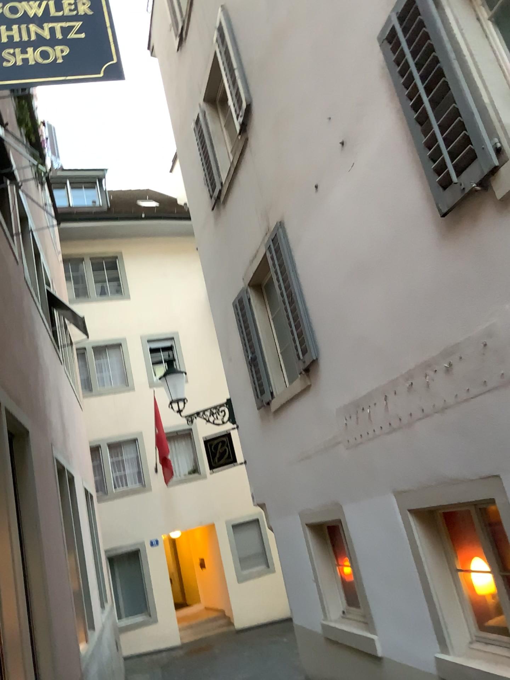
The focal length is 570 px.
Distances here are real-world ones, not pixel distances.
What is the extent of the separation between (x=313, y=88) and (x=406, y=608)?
4.42 meters

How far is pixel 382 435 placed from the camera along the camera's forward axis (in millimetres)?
4559

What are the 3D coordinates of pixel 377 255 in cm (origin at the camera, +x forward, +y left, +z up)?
(428, -93, 59)

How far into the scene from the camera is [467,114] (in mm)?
3080

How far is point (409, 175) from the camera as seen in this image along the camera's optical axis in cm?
376

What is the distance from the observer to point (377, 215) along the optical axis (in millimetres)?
4203

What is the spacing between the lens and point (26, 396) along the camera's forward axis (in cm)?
465

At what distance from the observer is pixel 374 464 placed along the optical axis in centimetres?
472

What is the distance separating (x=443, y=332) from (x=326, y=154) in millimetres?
2032

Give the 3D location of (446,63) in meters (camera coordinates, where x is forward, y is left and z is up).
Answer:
(3.20, -1.09, 1.52)

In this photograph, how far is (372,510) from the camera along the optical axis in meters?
4.84

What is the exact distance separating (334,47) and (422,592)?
4259 mm

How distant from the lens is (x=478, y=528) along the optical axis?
3.88m

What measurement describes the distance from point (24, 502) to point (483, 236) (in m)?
3.54

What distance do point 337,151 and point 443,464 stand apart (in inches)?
102

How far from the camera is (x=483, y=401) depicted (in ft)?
11.2

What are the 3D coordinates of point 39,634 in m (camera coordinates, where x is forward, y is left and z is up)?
(4.32, 1.63, -2.30)
